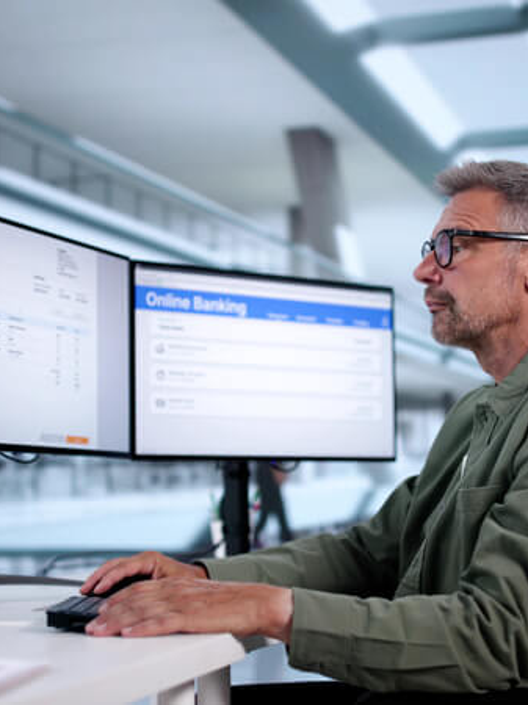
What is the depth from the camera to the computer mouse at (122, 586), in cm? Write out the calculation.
Opposite edges: (94, 596), (147, 574)
Physical size across the view ≈ 8.2 cm
Apparent size = √((147 - 94)² + (596 - 574)²) = 57 px
Focal length ≈ 1010 px
Distance = focal length · physical size / apparent size = 1010 · 8.2 / 57 = 145.3 cm
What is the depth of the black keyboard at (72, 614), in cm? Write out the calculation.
Opposite edges: (45, 612), (99, 612)
Physical size across the view ≈ 6.4 cm
Apparent size = 99 - 45 = 54 px
Distance = focal length · physical size / apparent size = 1010 · 6.4 / 54 = 119.7 cm
